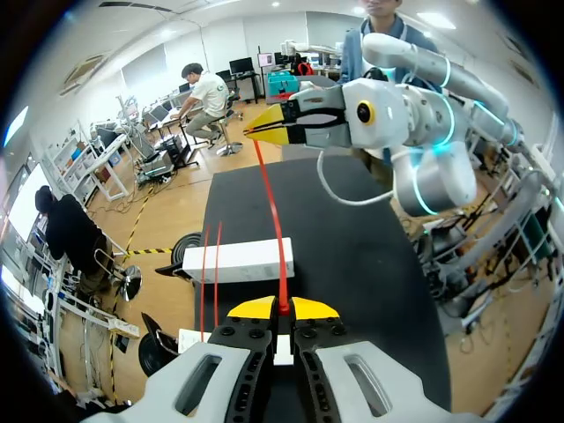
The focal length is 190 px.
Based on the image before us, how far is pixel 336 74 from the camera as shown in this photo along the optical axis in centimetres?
351.0

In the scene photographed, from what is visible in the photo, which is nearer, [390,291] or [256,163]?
[390,291]

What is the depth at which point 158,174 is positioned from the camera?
6.963 feet

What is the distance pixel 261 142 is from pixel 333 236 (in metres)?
2.340

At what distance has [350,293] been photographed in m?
0.448

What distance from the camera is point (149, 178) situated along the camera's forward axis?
216.6 cm

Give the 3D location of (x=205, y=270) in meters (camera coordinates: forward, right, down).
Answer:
(0.412, -0.195, 0.129)

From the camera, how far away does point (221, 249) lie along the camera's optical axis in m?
0.434

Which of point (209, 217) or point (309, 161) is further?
point (309, 161)

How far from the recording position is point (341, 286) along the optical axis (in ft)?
1.512

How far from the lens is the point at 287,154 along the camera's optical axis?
4.079 ft

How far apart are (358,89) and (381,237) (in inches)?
19.40

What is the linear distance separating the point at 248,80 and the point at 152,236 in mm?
4075

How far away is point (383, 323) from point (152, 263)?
1.835 meters

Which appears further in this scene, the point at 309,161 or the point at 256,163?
the point at 256,163

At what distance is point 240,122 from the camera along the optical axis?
3.102 meters

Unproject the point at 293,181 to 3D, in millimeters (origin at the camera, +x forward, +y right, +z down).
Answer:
(732, 27, -142)
